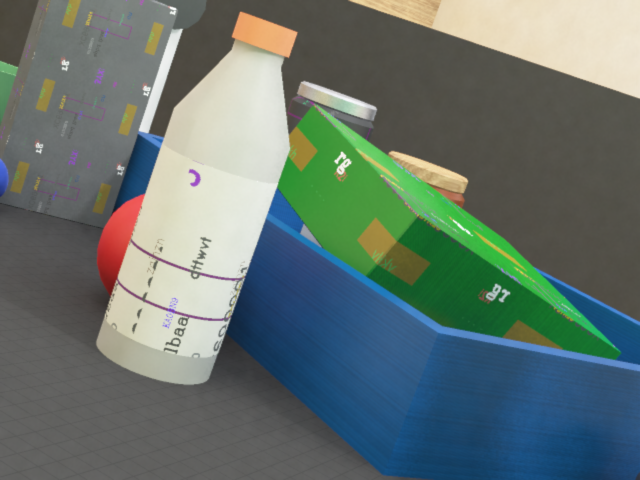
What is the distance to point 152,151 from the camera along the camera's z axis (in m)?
0.793

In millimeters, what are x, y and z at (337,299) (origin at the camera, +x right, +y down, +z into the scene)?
(9, 32, 579)

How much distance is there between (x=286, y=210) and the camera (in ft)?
2.999

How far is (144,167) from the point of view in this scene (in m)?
0.799

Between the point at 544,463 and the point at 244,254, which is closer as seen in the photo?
the point at 244,254

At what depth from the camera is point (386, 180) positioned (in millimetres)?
643

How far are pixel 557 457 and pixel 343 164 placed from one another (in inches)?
8.65

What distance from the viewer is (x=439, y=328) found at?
52.1 centimetres

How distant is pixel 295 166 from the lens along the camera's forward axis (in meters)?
0.714

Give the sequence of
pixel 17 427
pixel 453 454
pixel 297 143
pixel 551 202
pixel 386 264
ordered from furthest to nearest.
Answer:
pixel 551 202, pixel 297 143, pixel 386 264, pixel 453 454, pixel 17 427

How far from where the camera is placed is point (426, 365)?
51.4 cm

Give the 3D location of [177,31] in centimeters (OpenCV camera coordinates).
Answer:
(-13.4, -19.6, 102.6)

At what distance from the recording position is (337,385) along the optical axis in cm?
56.5

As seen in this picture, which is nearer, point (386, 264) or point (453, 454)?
point (453, 454)

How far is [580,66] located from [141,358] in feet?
13.031

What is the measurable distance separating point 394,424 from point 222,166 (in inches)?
5.87

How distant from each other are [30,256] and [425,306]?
246 millimetres

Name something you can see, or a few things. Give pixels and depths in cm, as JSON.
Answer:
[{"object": "box", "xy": [422, 242], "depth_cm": 62.2}]
